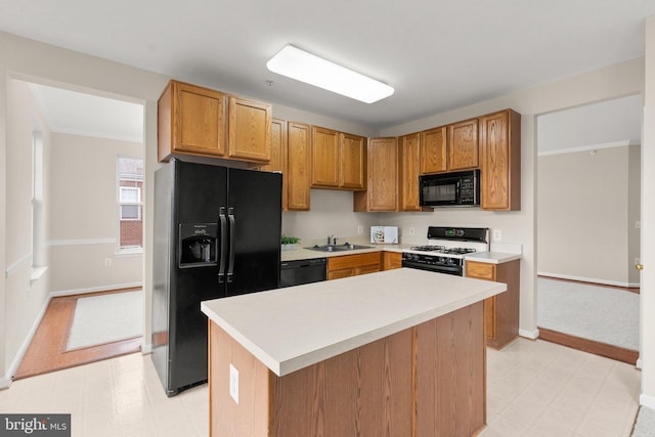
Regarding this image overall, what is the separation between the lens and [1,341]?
2.37 m

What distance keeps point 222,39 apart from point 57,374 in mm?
2963

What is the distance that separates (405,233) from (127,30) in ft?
12.4

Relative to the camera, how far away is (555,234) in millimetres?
6461

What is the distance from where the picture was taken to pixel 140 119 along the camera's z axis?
447 centimetres

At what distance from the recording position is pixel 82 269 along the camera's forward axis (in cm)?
510

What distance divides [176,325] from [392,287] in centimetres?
161

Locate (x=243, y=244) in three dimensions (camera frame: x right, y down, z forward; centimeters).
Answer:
(-69, 21, 261)

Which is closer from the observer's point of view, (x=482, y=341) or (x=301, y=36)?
(x=482, y=341)

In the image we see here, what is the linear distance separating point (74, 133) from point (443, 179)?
553cm

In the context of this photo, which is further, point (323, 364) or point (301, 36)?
point (301, 36)

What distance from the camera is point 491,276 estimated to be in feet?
10.1

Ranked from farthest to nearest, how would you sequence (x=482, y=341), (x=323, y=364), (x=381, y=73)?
1. (x=381, y=73)
2. (x=482, y=341)
3. (x=323, y=364)

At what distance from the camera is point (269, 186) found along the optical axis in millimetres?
2742

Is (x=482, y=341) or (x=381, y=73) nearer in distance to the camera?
(x=482, y=341)

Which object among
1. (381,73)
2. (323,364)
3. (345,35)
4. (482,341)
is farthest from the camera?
(381,73)

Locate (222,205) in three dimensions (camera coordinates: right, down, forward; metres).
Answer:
(-0.82, -0.10, 2.49)

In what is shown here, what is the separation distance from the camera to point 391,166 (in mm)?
4312

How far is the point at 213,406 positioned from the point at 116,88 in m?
2.71

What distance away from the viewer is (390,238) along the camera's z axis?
4551 mm

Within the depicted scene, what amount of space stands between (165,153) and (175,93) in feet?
1.68

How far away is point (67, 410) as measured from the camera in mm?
2125

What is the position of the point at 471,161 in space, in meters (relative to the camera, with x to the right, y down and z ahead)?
(1.59, -0.63, 3.54)
